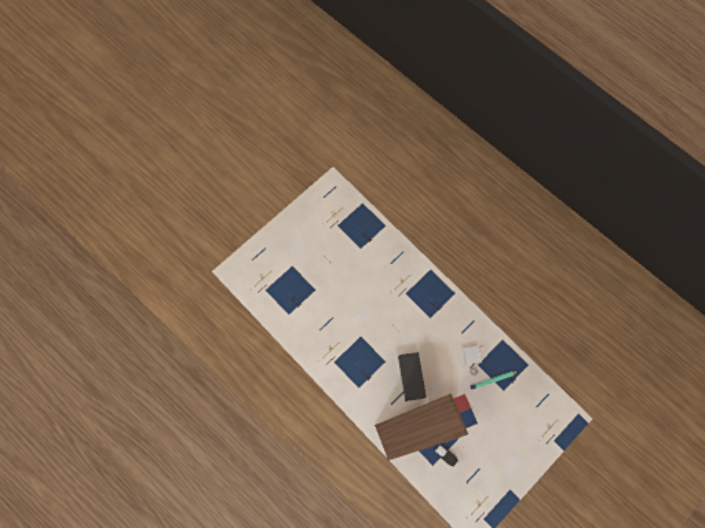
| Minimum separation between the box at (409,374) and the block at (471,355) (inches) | 3 |
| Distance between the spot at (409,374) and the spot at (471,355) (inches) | 5 |
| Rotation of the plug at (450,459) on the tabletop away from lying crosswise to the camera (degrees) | 40 |
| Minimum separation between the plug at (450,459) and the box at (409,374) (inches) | 3 |
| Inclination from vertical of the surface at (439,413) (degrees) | 31 |
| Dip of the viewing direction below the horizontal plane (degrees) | 74 |
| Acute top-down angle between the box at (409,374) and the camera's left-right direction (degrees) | 82 |
